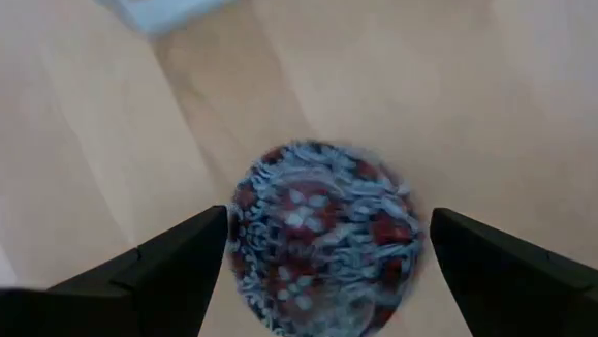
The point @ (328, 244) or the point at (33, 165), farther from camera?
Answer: The point at (33, 165).
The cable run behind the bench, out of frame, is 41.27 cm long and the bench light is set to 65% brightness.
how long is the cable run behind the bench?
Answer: 41.27 cm
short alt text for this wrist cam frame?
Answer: Round patterned object between black gripper fingers
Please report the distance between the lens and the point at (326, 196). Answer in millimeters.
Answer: 105 mm.
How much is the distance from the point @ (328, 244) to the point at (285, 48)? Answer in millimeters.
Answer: 86 mm.
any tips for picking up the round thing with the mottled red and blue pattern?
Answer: Center the fingers around it and close slowly with light force, since it's not clear how rigid or fragile it is.
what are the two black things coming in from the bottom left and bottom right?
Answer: They're the gripper's fingers.
